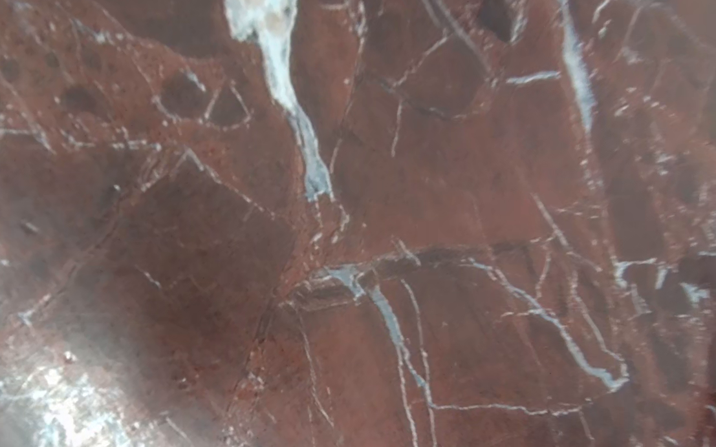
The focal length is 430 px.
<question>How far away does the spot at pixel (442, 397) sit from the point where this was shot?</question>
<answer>15.6 centimetres</answer>
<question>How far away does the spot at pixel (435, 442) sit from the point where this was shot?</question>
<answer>15.6 centimetres</answer>
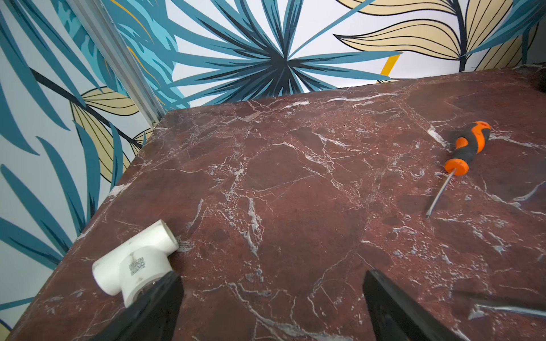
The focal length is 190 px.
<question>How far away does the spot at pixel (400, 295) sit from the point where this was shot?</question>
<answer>7.3 centimetres</answer>
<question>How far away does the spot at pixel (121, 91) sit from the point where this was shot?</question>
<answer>39.1 centimetres</answer>
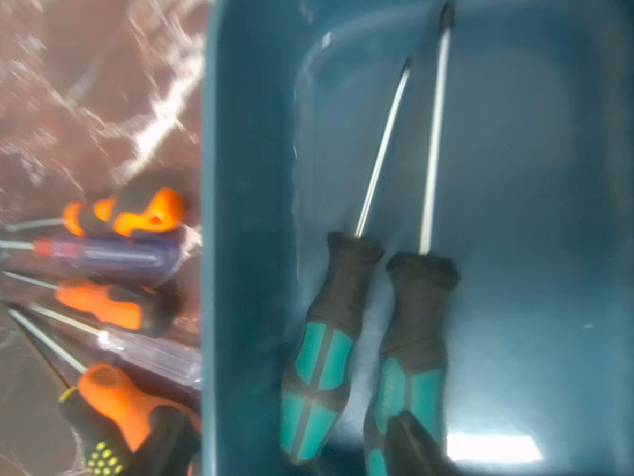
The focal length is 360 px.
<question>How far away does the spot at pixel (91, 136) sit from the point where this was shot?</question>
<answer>22.5 centimetres</answer>
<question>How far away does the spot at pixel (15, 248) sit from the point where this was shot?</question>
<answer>24.5 centimetres</answer>
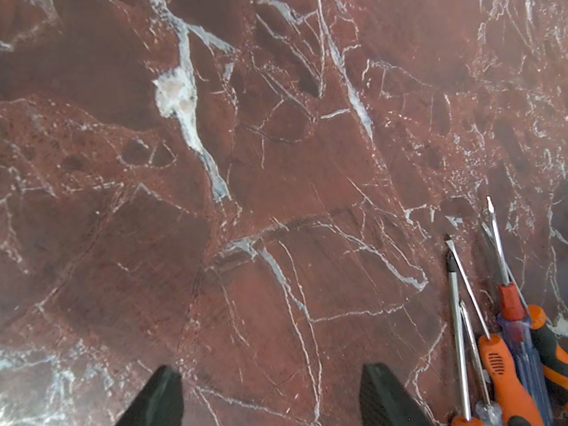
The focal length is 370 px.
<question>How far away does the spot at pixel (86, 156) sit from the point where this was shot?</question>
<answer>16.0 centimetres</answer>
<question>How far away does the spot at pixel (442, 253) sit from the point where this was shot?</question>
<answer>26.2 centimetres</answer>
